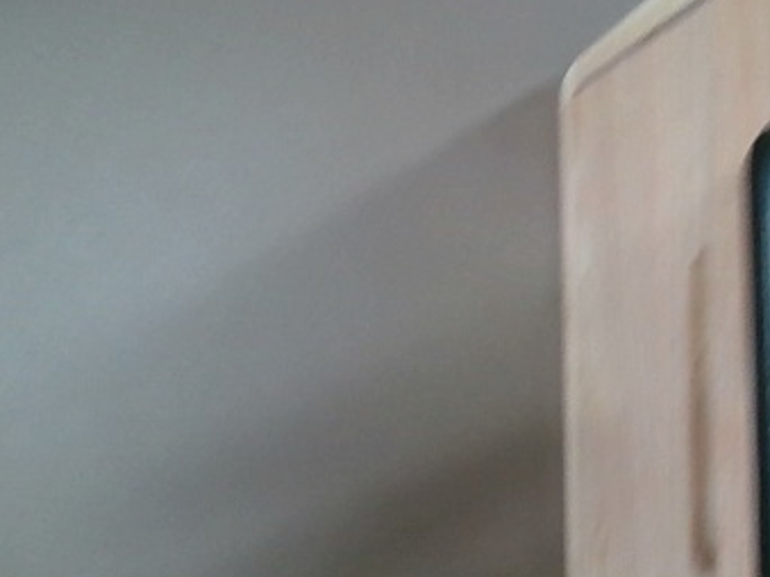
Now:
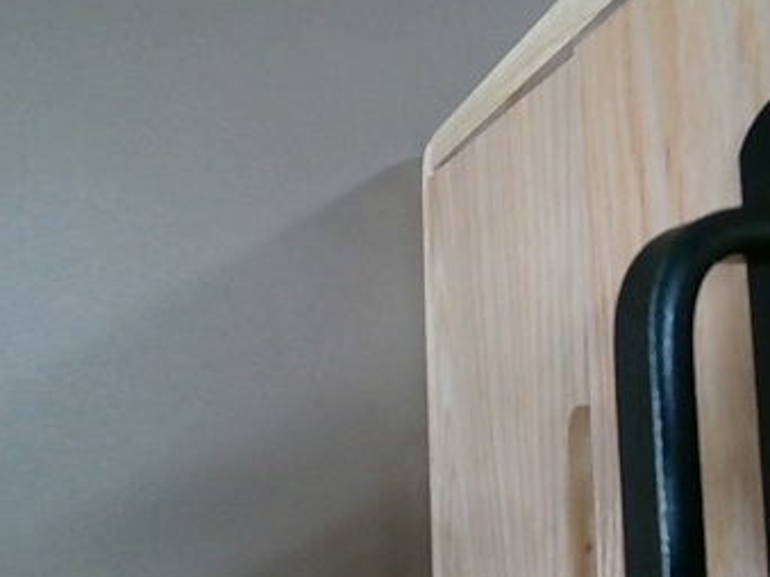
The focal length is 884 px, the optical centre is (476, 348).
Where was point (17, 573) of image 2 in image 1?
[261, 387]
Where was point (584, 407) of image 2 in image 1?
[704, 250]
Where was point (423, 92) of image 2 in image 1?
[560, 24]
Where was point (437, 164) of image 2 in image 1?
[577, 87]
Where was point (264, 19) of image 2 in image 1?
out of view
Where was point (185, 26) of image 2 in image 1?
out of view
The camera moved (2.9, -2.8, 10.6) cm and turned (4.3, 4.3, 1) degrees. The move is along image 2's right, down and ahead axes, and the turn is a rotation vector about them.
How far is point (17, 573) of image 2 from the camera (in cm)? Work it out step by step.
Same point in image 1: (261, 387)
Lens distortion: small
With the camera's turn undone = (261, 387) rotated by (-4.3, -4.3, -1) degrees = (189, 460)
Disparity in x = 189 - 17 = 172 px
Pixels from centre = 189 - 476 = -287 px
Depth = (focal length · move right - pixels from centre · move ahead) / disparity = (884 · 2.9 - (-287) · 10.6) / 172 = (2563.6 - (-3042.2)) / 172 = 5605.8 / 172 = 32.6 cm
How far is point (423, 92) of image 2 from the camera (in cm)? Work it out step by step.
Same point in image 1: (560, 24)
Lens distortion: small
With the camera's turn undone = (560, 24) rotated by (-4.3, -4.3, -1) degrees = (487, 98)
Disparity in x = 487 - 423 = 64 px
Pixels from centre = 487 - 476 = 11 px
Depth = (focal length · move right - pixels from centre · move ahead) / disparity = (884 · 2.9 - 11 · 10.6) / 64 = (2563.6 - 116.6) / 64 = 2447 / 64 = 38.2 cm
